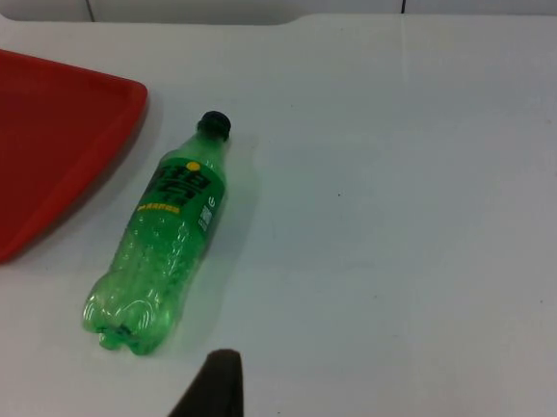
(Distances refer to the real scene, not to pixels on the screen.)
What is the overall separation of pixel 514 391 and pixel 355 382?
4.20 inches

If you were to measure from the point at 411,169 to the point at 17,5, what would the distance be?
21.75 inches

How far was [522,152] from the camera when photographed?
0.562 metres

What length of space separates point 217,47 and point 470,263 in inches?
15.57

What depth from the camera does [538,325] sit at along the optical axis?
43.5cm

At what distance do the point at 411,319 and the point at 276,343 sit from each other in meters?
0.104

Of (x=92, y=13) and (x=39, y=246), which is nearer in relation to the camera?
(x=39, y=246)

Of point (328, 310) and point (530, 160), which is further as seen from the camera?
point (530, 160)

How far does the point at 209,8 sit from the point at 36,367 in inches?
19.55

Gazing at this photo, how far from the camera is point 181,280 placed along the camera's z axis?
43.7 centimetres

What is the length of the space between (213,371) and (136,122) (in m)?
0.511

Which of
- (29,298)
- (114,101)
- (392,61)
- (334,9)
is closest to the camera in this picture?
(29,298)

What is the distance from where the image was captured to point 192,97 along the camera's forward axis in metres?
0.637

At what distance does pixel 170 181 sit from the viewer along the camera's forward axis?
46.5 cm

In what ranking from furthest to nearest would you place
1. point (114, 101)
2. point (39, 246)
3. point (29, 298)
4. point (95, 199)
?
point (114, 101), point (95, 199), point (39, 246), point (29, 298)

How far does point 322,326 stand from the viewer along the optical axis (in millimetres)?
439

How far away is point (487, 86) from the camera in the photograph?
2.074ft

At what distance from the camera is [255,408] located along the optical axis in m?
0.397

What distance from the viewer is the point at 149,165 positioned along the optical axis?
0.566m

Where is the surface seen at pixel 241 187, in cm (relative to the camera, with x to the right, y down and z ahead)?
(-3.4, -2.0, 54.3)

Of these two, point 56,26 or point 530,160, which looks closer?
point 530,160

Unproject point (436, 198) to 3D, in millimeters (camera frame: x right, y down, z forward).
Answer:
(139, -8, 525)

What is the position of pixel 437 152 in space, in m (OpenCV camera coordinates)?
(0.150, -0.053, 0.565)
